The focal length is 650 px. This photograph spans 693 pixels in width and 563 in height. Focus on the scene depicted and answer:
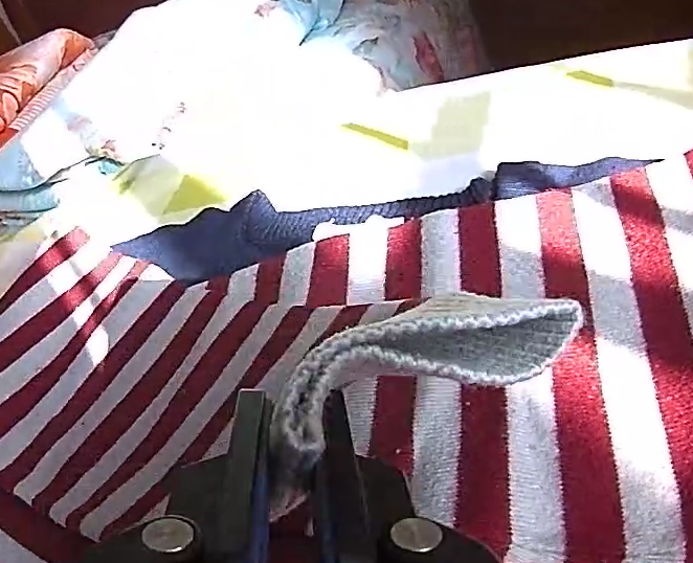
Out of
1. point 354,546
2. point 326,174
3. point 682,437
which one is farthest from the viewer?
point 326,174

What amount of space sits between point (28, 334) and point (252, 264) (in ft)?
0.41

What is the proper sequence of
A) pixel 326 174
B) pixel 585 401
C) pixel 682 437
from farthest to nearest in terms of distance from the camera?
pixel 326 174 → pixel 585 401 → pixel 682 437

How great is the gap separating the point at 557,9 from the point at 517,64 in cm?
16.8

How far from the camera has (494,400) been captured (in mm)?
190

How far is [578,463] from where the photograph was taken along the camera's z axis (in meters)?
0.17

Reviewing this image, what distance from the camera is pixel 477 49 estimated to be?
1.32m

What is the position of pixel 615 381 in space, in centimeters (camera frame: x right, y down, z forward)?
(8.0, 3.1, 18.0)

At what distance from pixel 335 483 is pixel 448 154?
0.25 m

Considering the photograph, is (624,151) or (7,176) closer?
(624,151)

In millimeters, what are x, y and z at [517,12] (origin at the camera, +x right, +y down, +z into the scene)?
(363, -547, 1220)

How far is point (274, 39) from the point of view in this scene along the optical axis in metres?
1.03

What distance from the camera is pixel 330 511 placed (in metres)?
0.09

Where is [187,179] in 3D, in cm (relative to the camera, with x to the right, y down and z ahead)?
(-10.7, -6.9, 42.3)

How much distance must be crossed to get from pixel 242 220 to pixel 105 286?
0.270ft

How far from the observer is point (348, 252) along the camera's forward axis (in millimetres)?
268

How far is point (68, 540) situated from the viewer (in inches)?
8.93

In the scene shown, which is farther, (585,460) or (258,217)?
(258,217)

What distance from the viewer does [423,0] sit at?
1169 millimetres

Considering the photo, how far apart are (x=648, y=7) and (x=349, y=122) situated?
104.4 centimetres

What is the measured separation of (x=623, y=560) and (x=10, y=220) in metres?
1.15

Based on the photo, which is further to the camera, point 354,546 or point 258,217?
point 258,217

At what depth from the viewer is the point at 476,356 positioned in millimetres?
141
